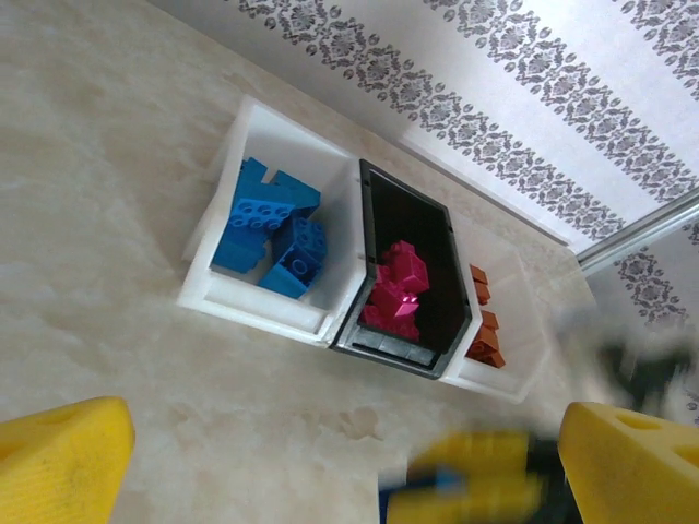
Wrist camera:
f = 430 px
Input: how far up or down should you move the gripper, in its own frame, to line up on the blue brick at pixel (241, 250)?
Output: 6.6 centimeters down
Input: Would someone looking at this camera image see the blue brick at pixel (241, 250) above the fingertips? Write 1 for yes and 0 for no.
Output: 1
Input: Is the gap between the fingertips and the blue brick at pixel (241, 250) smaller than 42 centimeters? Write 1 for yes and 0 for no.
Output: 1
